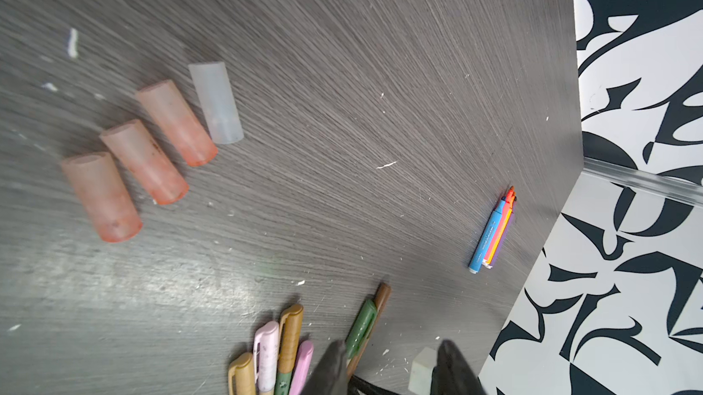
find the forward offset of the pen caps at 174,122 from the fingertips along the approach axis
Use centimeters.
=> 6.9 cm.
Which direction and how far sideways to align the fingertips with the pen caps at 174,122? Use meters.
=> 0.098 m to the left.
